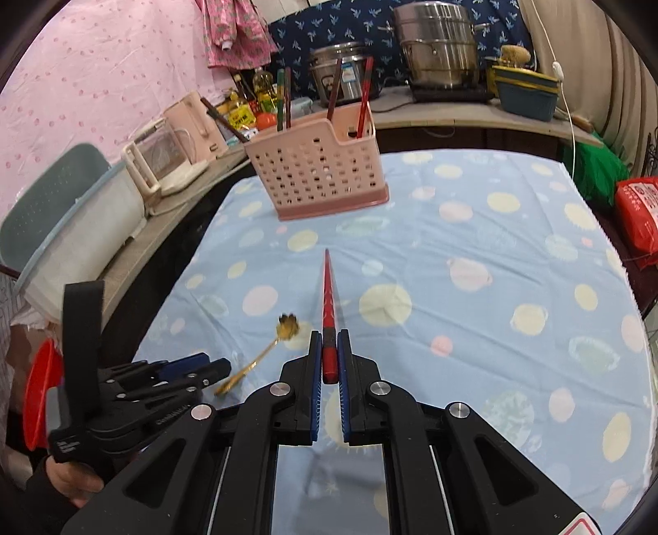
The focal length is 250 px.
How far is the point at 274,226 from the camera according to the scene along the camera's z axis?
405 mm

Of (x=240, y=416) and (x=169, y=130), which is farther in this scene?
(x=169, y=130)

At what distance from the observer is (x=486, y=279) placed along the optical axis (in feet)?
0.739

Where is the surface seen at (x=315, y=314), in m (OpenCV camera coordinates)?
(-0.016, 0.039, 0.265)

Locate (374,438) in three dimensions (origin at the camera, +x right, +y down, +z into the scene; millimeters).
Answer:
(13, 49, 66)

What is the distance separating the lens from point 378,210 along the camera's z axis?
0.351 metres

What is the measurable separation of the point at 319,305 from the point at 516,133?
759 mm

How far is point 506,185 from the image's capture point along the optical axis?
0.311 metres

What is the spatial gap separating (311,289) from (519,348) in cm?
22.5

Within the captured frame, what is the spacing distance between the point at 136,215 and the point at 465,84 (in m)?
1.009

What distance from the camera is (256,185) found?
1.818 feet

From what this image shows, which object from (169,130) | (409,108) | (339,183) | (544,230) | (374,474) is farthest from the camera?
(409,108)

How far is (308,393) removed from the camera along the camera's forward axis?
80 mm

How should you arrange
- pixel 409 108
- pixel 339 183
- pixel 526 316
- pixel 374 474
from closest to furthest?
pixel 374 474 < pixel 526 316 < pixel 339 183 < pixel 409 108

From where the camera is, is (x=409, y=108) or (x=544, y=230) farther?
(x=409, y=108)

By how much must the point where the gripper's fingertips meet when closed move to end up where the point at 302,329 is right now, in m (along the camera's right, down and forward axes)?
(-0.030, 0.018, 0.127)

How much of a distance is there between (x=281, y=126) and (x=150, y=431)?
0.344 m

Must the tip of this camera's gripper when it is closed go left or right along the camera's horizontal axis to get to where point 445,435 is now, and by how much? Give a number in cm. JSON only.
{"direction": "right", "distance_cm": 3.4}

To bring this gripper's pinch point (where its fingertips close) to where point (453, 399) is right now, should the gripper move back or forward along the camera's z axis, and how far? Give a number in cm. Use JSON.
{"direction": "forward", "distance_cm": 3.7}

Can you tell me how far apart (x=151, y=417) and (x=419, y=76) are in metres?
0.964

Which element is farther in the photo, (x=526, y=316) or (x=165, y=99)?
(x=165, y=99)

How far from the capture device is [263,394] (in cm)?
7.5

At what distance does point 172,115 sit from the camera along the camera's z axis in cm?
53.3

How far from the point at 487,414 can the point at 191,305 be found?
384 mm

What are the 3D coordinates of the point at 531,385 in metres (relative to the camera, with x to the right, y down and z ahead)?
(0.163, 0.088, 0.145)

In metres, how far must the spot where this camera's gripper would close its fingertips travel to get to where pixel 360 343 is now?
0.103

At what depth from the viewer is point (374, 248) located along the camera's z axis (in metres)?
0.301
